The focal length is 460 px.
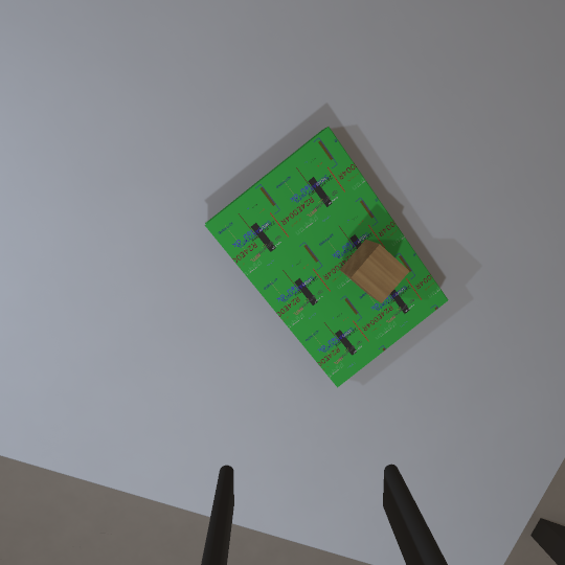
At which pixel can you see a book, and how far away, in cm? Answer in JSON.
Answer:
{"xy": [310, 252], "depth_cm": 41.6}

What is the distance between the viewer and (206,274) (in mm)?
430

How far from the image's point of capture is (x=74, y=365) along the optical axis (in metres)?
0.429

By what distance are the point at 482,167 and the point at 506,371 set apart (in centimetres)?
21.8

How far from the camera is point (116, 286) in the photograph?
420 millimetres

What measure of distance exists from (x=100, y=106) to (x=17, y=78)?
0.219 ft

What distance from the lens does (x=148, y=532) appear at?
1.248 meters

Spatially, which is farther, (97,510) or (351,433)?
(97,510)

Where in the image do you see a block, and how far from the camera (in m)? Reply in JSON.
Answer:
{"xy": [375, 270], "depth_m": 0.390}

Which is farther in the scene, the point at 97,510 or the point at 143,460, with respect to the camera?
the point at 97,510

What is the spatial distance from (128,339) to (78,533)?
3.513ft

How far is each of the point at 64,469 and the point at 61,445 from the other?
0.026 m

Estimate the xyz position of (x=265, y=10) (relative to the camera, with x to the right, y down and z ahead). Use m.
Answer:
(-0.015, -0.231, 0.392)

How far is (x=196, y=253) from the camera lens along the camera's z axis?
425 millimetres

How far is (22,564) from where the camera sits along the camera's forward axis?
1213mm

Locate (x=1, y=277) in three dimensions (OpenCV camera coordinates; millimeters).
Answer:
(-247, -4, 403)

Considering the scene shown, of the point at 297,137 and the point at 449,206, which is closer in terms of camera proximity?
the point at 297,137

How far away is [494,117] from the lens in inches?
17.36

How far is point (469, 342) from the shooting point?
486mm
